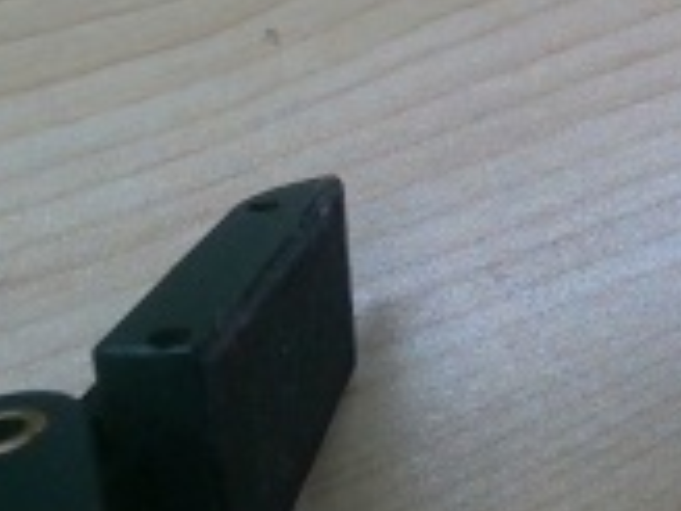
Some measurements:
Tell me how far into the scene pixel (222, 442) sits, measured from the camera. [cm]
7.9 cm
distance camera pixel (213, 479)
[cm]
8.0 cm
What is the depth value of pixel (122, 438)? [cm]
7.9 cm
